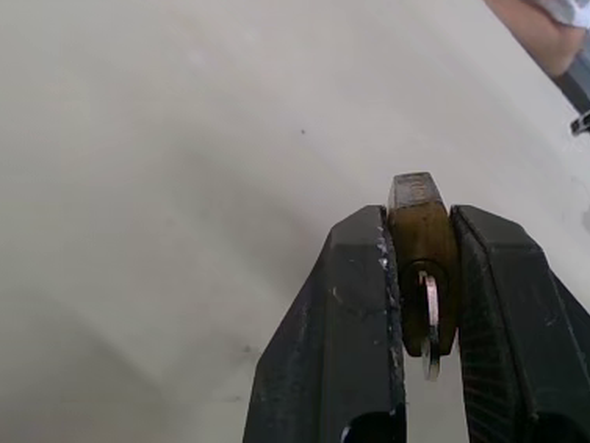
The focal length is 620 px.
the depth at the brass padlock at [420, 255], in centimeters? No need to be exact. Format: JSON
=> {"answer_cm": 9}
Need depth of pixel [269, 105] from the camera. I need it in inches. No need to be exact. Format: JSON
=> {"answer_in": 7}
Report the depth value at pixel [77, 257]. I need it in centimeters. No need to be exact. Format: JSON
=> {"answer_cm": 11}
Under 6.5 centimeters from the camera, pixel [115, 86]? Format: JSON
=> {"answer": false}
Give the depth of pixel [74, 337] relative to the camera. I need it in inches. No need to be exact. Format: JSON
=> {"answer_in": 4}
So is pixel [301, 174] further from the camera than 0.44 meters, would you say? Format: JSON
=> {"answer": false}
